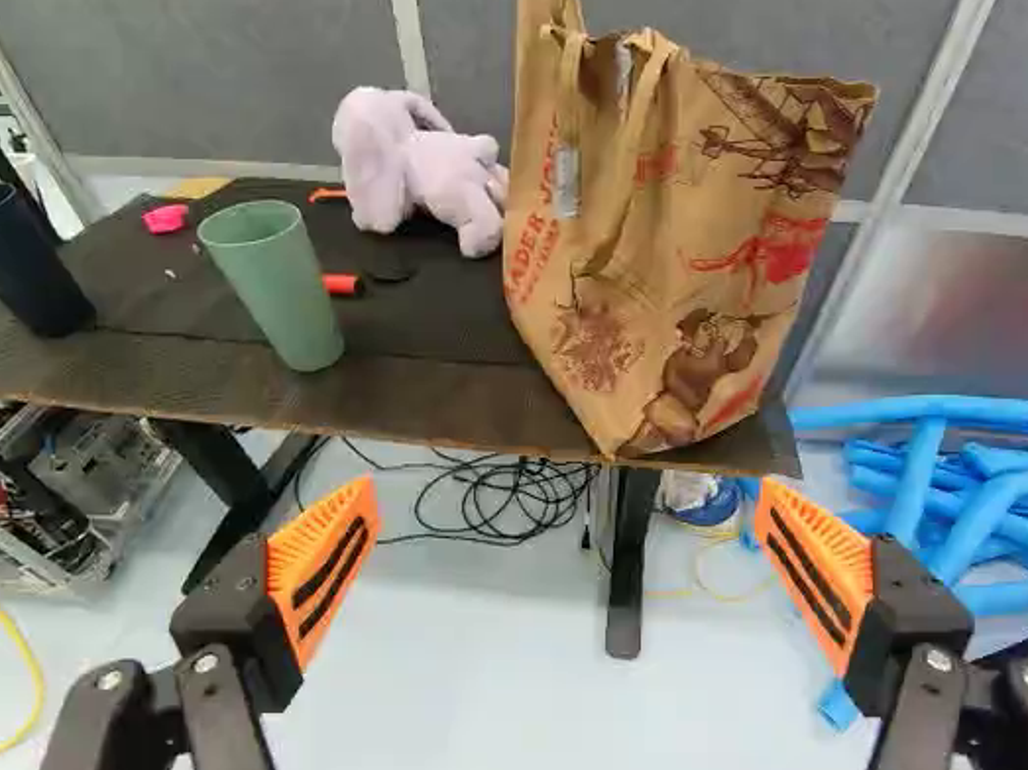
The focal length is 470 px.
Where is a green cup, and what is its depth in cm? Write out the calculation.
Position in the image: (276, 287)
Edge pixels: (246, 307), (316, 257)
Apparent size = √((316 - 246)² + (307 - 257)²) = 86 px
True size ≈ 8.4 cm
Distance = focal length × true size / apparent size = 470 × 8.4 / 86 = 45.9 cm
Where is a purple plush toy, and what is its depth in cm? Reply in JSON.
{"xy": [419, 171], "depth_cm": 68.3}
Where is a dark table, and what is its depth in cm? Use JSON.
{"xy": [415, 384], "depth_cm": 53.0}
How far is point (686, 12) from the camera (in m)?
0.709
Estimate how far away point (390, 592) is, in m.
1.002
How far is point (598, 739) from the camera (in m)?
0.825
